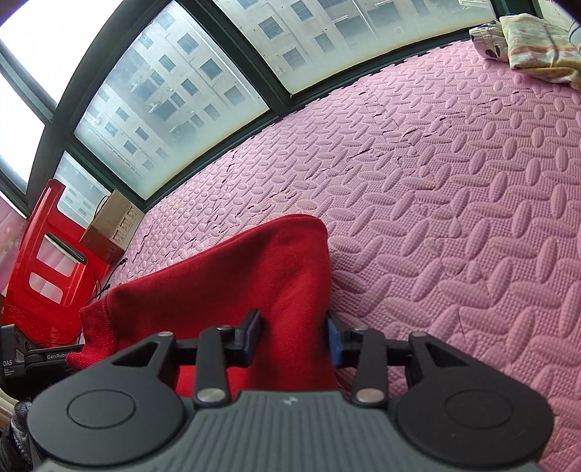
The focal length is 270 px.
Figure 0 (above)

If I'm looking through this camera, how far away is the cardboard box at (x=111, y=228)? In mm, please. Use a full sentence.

The camera depth at the cardboard box at (x=111, y=228) is 696 mm.

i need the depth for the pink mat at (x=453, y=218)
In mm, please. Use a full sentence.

The distance from the camera to the pink mat at (x=453, y=218) is 170 mm.

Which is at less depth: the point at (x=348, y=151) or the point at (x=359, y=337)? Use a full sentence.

In this photo, of the point at (x=348, y=151) and the point at (x=359, y=337), the one closer to the camera is the point at (x=359, y=337).

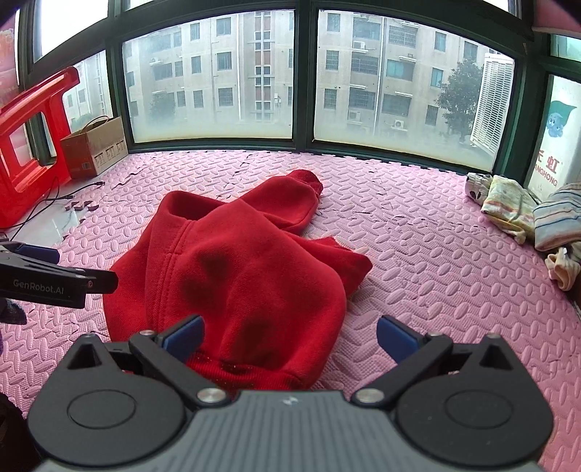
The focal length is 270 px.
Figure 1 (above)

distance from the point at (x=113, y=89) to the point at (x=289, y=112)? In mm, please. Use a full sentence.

The point at (x=113, y=89) and the point at (x=289, y=112) sit about 596 mm from each other.

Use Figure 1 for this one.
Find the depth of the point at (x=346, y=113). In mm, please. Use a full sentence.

From where the picture was taken, the point at (x=346, y=113) is about 637 mm away.

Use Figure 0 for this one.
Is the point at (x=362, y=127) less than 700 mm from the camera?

Yep.

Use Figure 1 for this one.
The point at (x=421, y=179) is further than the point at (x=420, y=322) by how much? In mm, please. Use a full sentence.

With the point at (x=420, y=322) set to zero depth, the point at (x=421, y=179) sits at 300 mm.

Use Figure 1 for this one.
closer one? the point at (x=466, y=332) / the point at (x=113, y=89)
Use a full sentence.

For the point at (x=466, y=332) versus the point at (x=113, y=89), closer to the camera is the point at (x=466, y=332).

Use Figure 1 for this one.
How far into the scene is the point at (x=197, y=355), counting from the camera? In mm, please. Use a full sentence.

The camera sees the point at (x=197, y=355) at a depth of 179 mm.

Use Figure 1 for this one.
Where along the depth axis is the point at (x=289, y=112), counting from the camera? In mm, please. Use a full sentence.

From the look of it, the point at (x=289, y=112) is 666 mm from the camera.

